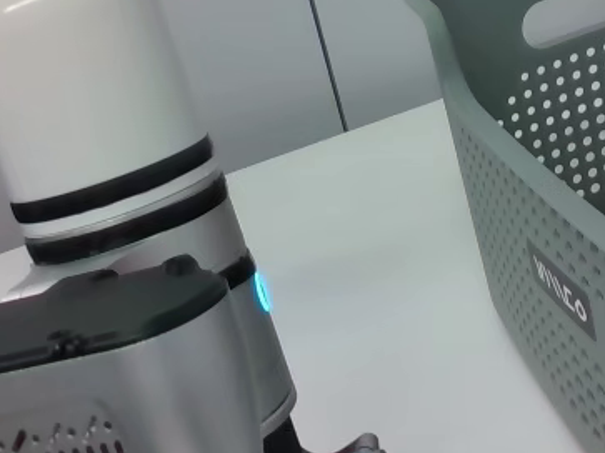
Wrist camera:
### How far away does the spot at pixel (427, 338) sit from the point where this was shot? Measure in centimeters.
About 56.5 cm from the camera.

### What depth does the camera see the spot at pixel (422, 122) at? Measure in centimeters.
I'd say 80.9 cm.

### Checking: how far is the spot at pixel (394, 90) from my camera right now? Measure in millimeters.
Depth: 900 mm.

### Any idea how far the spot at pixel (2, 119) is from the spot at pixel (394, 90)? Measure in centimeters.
64.5 cm

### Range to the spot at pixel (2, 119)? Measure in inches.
Roughly 11.2 in.

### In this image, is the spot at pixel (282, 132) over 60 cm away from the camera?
Yep.

